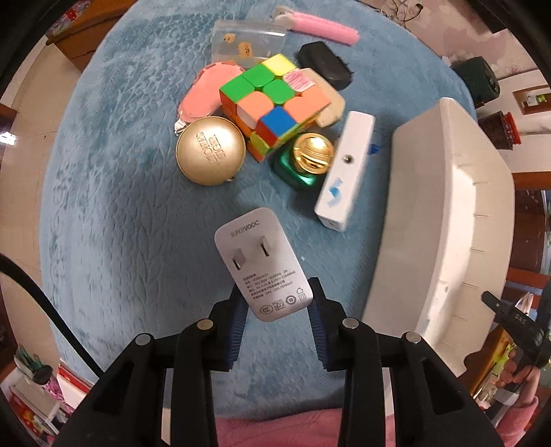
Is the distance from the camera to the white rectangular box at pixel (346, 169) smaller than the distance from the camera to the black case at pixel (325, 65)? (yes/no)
Yes.
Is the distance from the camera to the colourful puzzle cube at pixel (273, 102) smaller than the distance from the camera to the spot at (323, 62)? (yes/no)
Yes.
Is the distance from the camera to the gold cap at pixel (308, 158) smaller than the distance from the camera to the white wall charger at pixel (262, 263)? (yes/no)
No.
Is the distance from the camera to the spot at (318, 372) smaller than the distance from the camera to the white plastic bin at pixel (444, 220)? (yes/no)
No.
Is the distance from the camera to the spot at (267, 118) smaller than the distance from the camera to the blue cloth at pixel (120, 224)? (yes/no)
Yes.
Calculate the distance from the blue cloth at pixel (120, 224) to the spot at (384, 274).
About 26.7 centimetres, straight-line.
